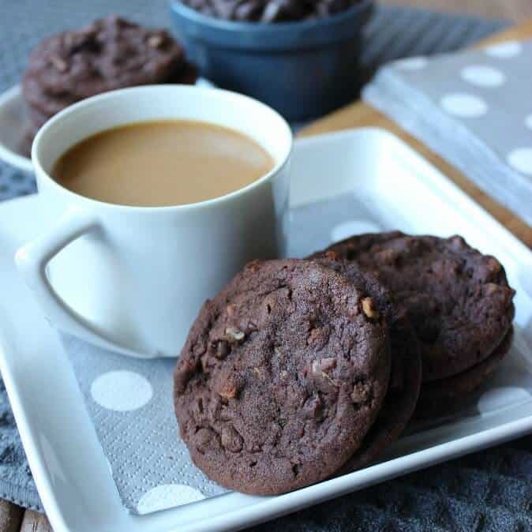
Query: Quick check: width of the mug handle at (43, 287)?
a) 5.2 cm
b) 1.7 cm
c) 9.1 cm
d) 2.9 cm
Result: d
Query: How far from the camera would you say the white ceramic mug at (148, 244) is?
a) 17.7 cm
b) 38.7 cm
Result: b
Query: Can you tell whether the white ceramic mug at (148, 244) is broader than 10 cm?
a) Yes
b) No
Result: b
